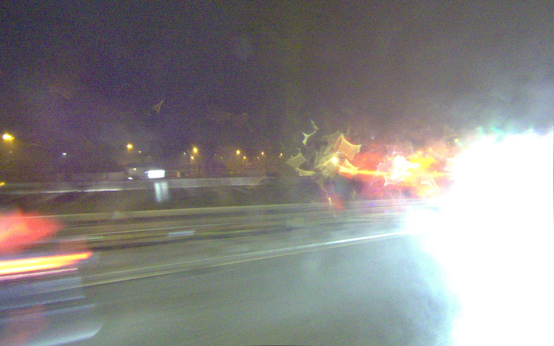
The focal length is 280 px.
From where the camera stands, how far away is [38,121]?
30.3 feet

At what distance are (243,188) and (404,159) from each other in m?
15.9

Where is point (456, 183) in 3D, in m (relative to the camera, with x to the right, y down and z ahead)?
(12.15, 0.56, 19.49)

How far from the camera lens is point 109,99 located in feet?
32.1

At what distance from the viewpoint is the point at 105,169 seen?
10221 mm

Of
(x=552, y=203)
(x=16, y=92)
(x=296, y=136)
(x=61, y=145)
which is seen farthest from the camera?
(x=552, y=203)

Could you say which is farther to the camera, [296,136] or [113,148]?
[113,148]

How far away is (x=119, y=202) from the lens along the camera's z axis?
8.21m

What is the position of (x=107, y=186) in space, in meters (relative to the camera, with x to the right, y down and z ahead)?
(-6.20, 0.41, 10.28)

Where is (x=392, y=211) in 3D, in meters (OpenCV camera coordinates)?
(4.17, 1.27, 10.42)

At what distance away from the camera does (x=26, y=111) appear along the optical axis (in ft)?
29.5

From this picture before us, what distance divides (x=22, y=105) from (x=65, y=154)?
6.34ft

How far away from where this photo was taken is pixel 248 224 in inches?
293

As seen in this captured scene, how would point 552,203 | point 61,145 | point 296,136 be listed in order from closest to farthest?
point 296,136 → point 61,145 → point 552,203

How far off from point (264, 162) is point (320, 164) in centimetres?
731

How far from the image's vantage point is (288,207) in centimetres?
632

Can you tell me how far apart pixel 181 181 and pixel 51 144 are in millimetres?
5930

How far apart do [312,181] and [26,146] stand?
11385 mm

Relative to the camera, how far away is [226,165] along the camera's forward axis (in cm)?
1282

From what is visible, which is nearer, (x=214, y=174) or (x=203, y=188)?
(x=203, y=188)

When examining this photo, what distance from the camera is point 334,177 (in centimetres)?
1318

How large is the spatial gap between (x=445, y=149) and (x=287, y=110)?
19430mm

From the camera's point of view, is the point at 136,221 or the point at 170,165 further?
the point at 170,165
